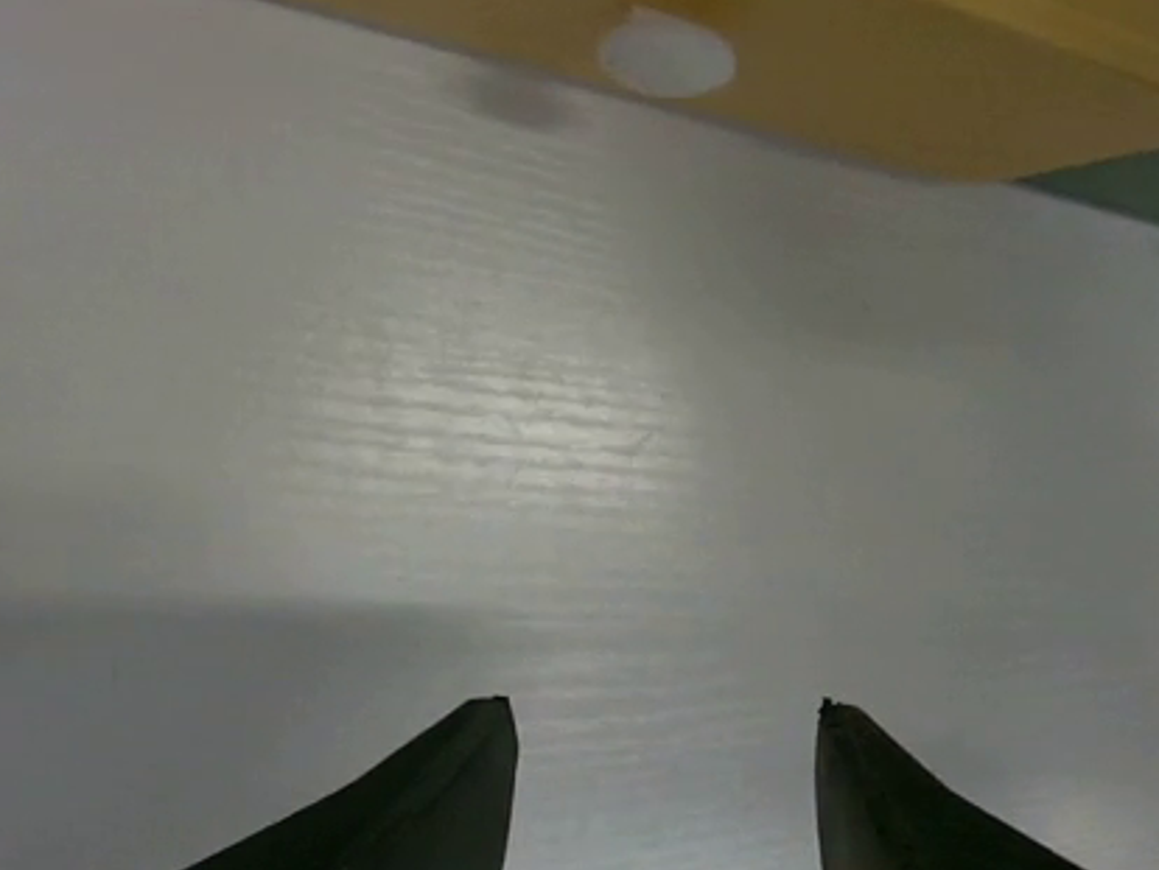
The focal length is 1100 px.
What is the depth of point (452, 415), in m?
0.20
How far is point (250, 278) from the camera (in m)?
0.18
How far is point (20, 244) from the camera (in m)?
0.17
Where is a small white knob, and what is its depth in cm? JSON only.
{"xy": [659, 57], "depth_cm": 17.0}
